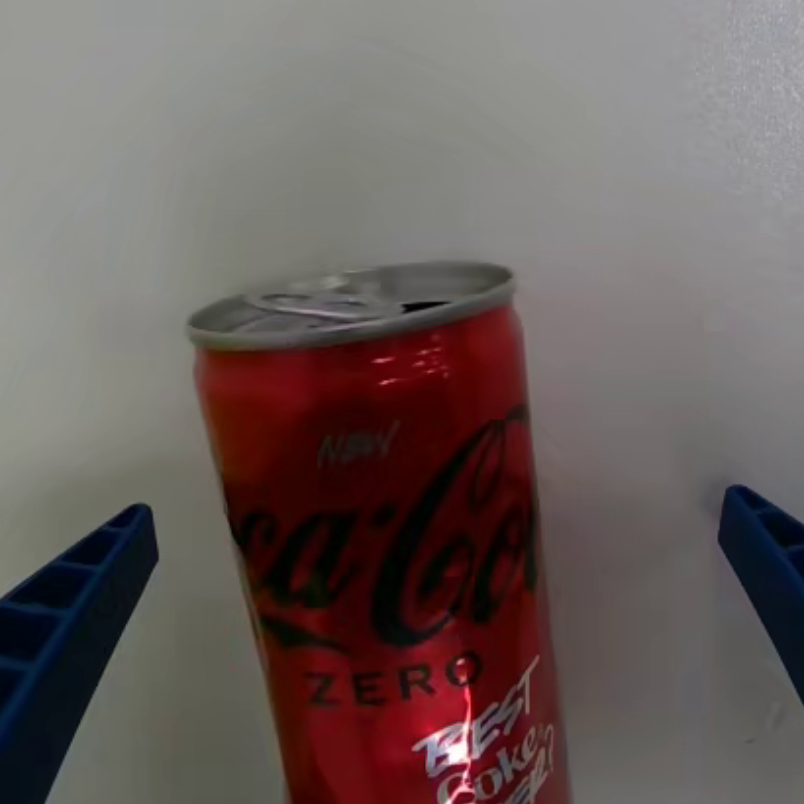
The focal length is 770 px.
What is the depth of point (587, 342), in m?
0.14
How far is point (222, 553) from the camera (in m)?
0.17
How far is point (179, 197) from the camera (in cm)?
15.9
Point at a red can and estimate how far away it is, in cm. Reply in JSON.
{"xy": [395, 589], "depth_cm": 10.5}
